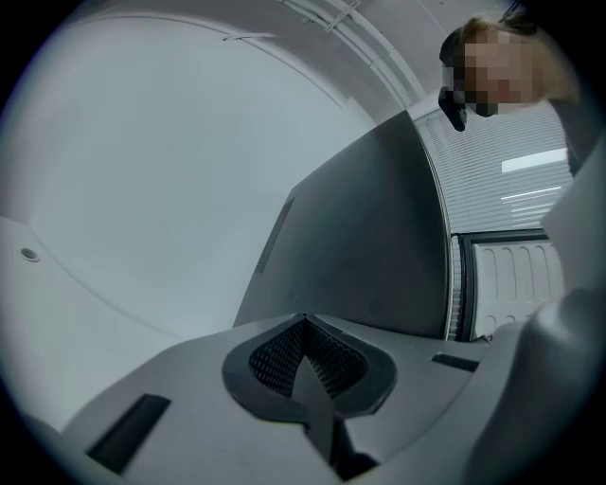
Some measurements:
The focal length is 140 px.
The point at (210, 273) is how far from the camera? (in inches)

11.2 inches

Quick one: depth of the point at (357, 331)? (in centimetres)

7.7 centimetres

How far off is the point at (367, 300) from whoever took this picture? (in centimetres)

9.8 centimetres

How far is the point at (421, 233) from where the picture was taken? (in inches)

3.2 inches

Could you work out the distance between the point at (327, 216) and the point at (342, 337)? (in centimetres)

14.8 centimetres

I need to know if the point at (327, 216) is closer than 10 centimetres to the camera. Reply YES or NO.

NO

